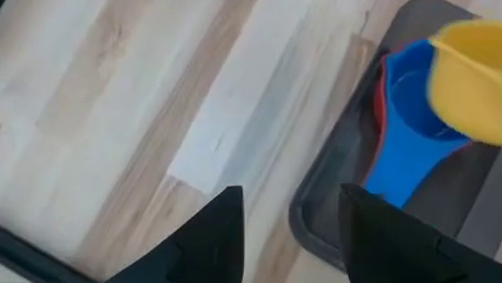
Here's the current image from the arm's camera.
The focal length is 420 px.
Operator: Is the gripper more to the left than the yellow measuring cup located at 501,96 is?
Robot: yes
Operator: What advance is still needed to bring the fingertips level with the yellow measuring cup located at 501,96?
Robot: 0.090 meters
